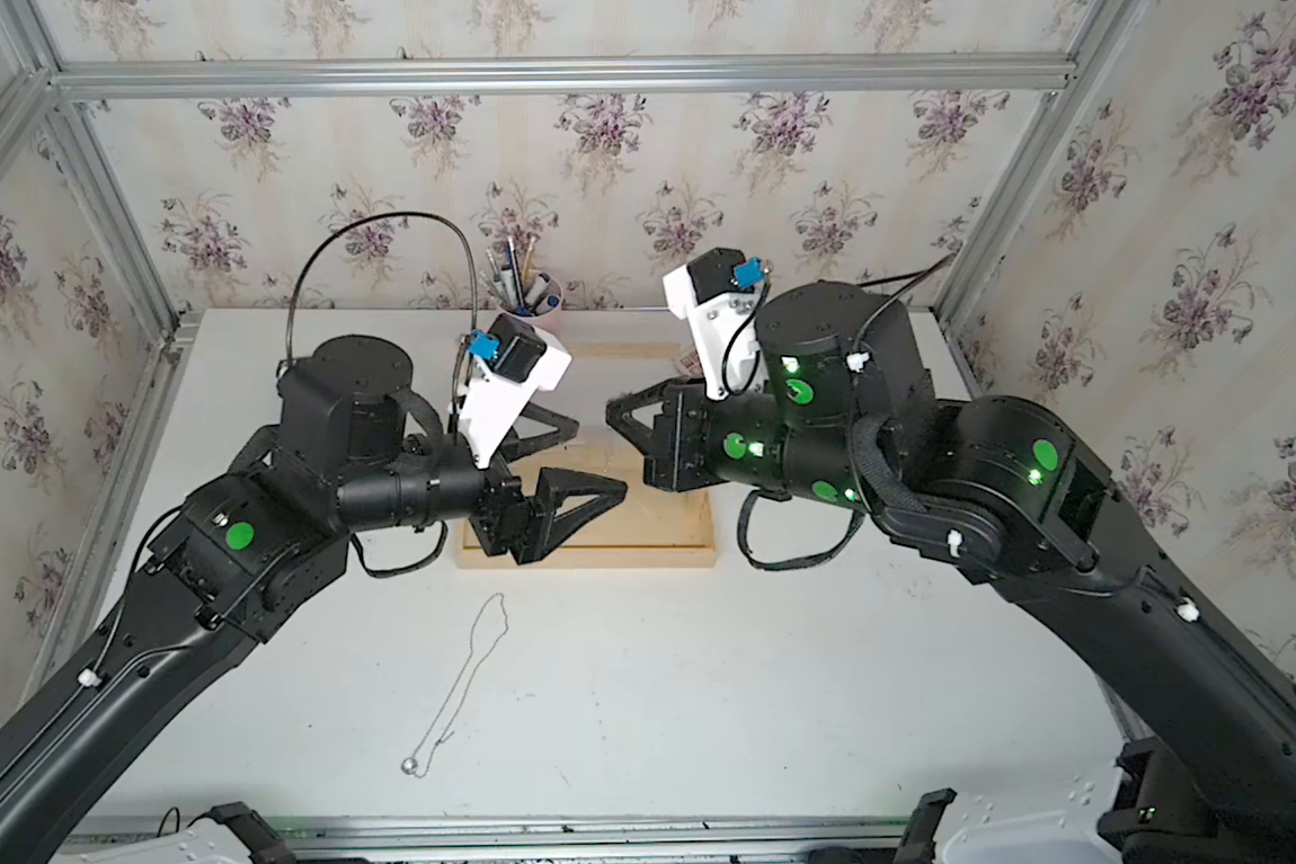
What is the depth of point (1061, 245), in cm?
103.7
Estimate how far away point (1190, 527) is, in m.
0.851
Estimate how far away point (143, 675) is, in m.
0.411
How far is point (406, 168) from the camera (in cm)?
108.4
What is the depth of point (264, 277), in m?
1.210
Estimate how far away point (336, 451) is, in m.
0.456
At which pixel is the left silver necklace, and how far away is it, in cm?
(489, 624), 92.3 cm
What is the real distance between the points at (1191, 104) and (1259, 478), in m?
0.379
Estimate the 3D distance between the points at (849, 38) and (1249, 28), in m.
0.368
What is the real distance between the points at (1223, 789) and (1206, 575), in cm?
54.8
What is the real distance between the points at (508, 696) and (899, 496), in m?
0.587
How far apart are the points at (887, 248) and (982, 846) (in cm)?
83.3
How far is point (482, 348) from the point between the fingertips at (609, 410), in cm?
13.2
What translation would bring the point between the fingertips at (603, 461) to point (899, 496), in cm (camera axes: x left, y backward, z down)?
-12.8, 19.0, 0.1
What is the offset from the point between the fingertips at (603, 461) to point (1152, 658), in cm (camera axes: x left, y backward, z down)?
-23.9, 20.5, 7.5
